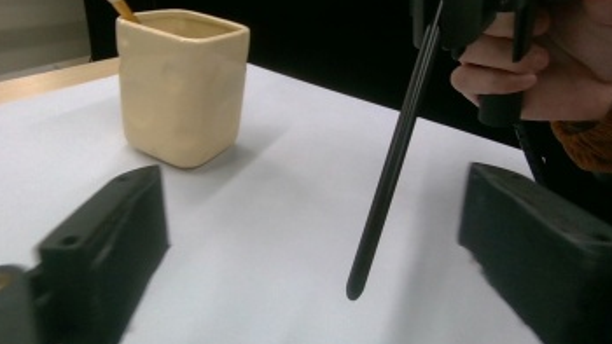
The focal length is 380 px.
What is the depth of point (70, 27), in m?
1.535
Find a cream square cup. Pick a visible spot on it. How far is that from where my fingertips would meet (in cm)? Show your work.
Where the fingertips would meet: pixel (311, 182), depth ~ 11.2 cm
Cream square cup: pixel (182, 51), depth ~ 25.8 cm
Forward = object depth - fingertip depth = 25.8 - 11.2 = 14.6 cm
Right of the fingertips ~ -7.4 cm
Down from the fingertips ~ -8.1 cm
Distance = sqrt(forward**2 + right**2 + down**2) = sqrt(14.6**2 + (-7.4)**2 + (-8.1)**2) = 18.3 cm
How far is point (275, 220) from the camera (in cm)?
27.8
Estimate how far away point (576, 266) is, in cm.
6.2
